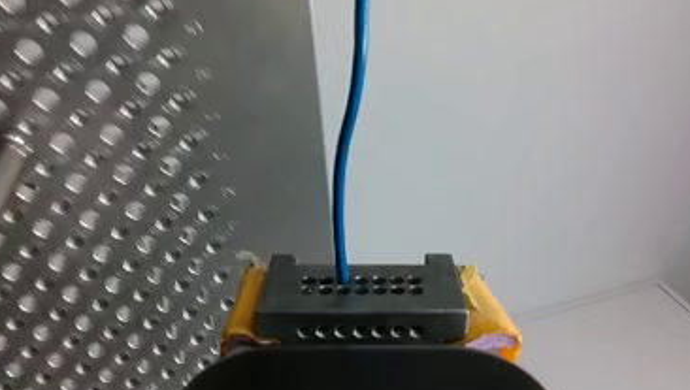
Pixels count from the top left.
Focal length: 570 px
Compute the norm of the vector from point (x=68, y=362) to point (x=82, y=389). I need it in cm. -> approximately 2.1cm
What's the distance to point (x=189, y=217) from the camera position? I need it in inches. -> approximately 10.9in
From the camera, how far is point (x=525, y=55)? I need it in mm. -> approximately 1060mm
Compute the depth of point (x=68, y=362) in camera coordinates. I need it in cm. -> approximately 30.0cm
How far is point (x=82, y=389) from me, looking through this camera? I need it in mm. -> approximately 312mm
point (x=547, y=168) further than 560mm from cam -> yes
